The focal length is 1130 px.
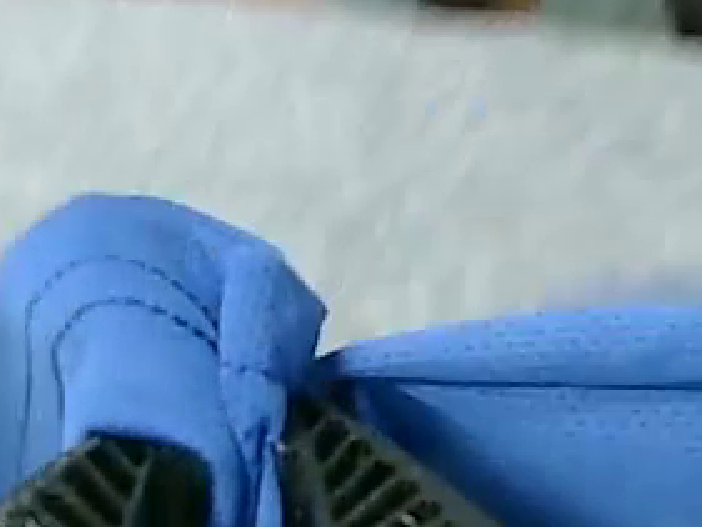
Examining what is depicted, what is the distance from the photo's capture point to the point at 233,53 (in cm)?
53.4

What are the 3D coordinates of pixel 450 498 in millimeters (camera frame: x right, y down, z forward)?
(9, 22, 107)

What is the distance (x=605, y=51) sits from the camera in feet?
1.738

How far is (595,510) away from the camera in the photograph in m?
0.148

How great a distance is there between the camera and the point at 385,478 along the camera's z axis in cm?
11.3

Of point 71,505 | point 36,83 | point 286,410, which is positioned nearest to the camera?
point 71,505

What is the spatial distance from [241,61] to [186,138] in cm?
5.4

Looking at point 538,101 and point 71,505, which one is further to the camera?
point 538,101

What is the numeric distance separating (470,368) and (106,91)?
416 mm

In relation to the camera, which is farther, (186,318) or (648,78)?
(648,78)

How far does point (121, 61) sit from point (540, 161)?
7.96 inches

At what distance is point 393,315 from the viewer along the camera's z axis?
44.4 centimetres

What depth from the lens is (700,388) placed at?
0.462 ft

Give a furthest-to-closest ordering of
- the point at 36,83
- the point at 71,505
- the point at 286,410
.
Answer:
1. the point at 36,83
2. the point at 286,410
3. the point at 71,505

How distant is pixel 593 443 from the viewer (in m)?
0.144

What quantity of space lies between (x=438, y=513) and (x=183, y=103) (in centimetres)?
42.9

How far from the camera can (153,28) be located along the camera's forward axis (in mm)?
546

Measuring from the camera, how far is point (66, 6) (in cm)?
55.7

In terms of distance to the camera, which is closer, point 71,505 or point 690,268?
point 71,505

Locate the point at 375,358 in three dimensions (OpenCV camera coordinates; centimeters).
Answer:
(0.3, 1.1, 13.7)

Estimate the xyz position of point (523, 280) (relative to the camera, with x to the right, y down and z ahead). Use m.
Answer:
(0.068, 0.007, 0.453)

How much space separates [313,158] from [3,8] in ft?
0.621

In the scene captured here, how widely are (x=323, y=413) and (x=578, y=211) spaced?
0.365 metres
